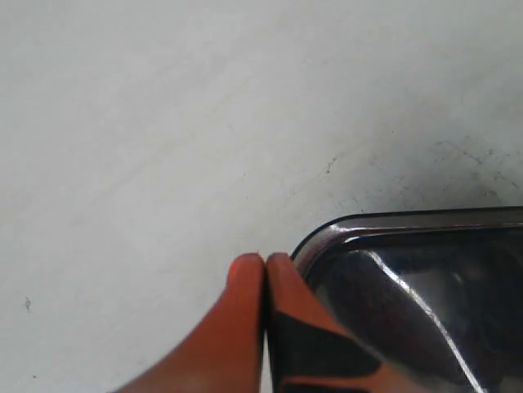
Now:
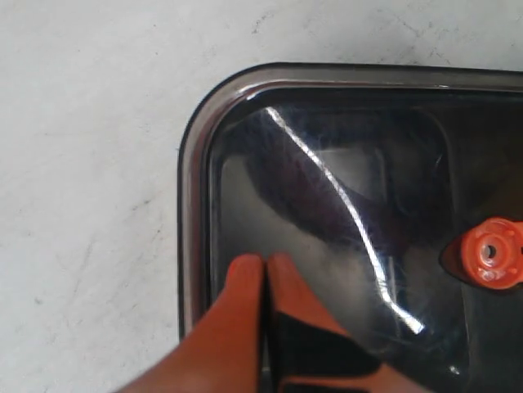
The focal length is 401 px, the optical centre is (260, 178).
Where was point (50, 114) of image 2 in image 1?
[162, 255]
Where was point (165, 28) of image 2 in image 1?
[253, 176]
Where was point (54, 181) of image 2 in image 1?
[164, 314]
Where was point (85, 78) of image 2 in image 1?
[190, 222]
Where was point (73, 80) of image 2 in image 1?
[180, 225]
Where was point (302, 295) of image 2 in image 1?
on the gripper
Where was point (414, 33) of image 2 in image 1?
[476, 160]
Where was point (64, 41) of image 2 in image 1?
[174, 194]
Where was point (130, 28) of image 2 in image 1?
[225, 178]
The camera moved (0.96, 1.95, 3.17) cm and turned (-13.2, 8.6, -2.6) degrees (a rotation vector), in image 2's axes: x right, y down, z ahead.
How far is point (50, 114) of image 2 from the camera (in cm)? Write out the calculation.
In image 1: (162, 255)
Lens distortion: small
With the camera's turn undone = (162, 255) rotated by (13.2, -8.6, 2.6) degrees = (96, 157)
Parallax in x = 96 - 50 = 46 px
Pixels from centre = 96 - 260 = -164 px
Depth = (focal length * move right - pixels from centre * move ahead) / parallax = (401 * 0.96 - (-164) * 3.17) / 46 = (384.96 - (-519.88)) / 46 = 904.84 / 46 = 19.7 cm
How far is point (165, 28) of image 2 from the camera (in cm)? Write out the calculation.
In image 1: (253, 176)
Lens distortion: small
With the camera's turn undone = (253, 176) rotated by (13.2, -8.6, 2.6) degrees = (193, 79)
Parallax in y = 79 - 28 = 51 px
Pixels from centre = 79 - 178 = -99 px
Depth = (focal length * move down - pixels from centre * move ahead) / parallax = (401 * 1.95 - (-99) * 3.17) / 51 = (781.95 - (-313.83)) / 51 = 1095.78 / 51 = 21.5 cm
